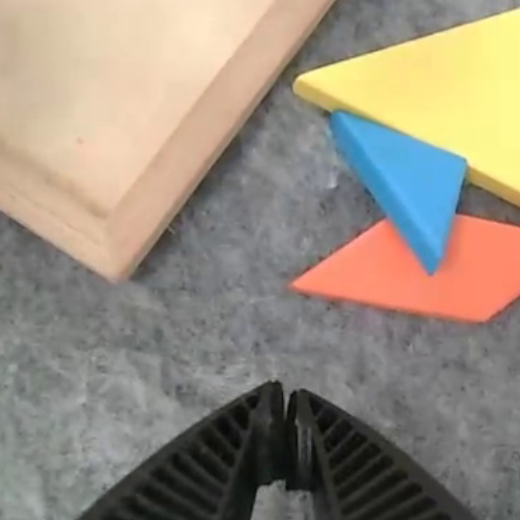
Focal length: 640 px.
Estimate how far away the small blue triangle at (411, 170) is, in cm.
16.0
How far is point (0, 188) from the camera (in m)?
0.136
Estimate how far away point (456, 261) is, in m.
0.154
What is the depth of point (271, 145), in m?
0.156
